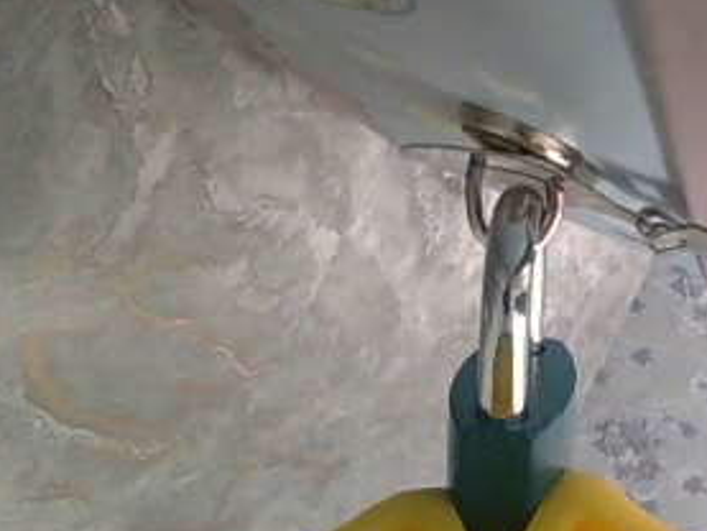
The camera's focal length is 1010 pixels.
Need the camera-distance difference: pixel (616,460) minus pixel (6,529).

19.8 in

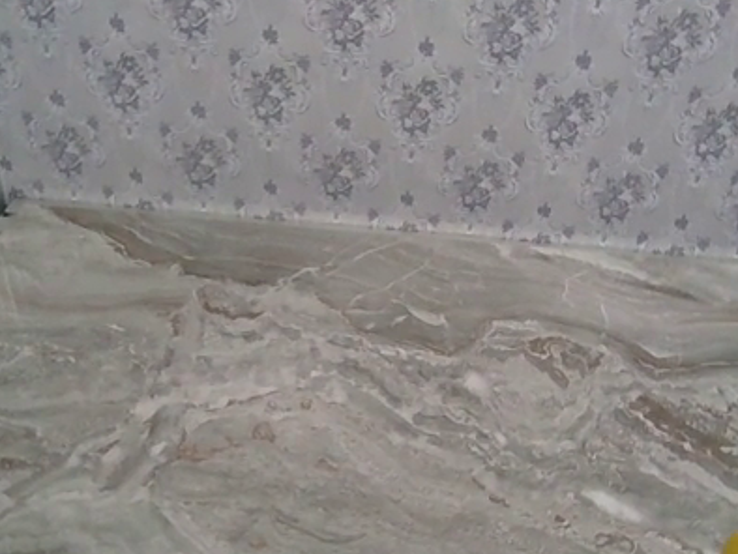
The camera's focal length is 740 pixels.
Need the camera-distance difference: pixel (510,116) minus pixel (109,382).

5.1 in

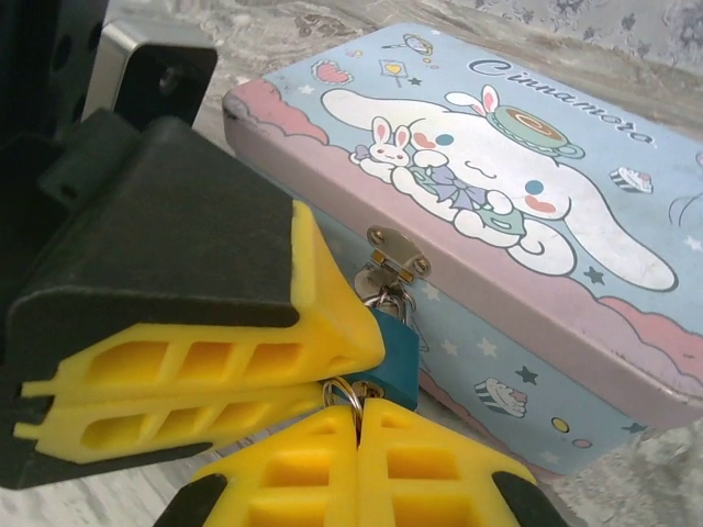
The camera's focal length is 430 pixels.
Need the camera-distance difference: pixel (687,502) minus pixel (319,237).

2.6 in

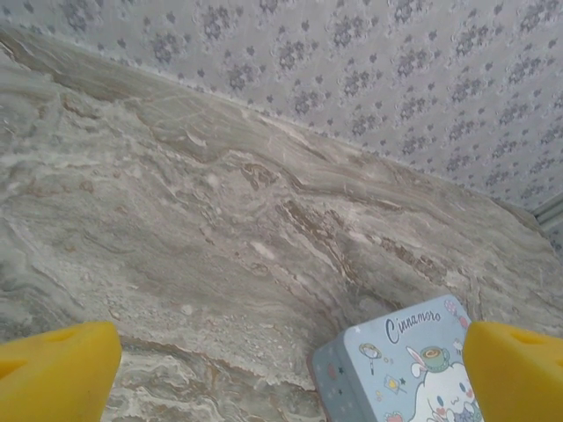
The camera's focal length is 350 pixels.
Need the camera-distance difference: pixel (411,203) minus pixel (208,205).

7.4 in

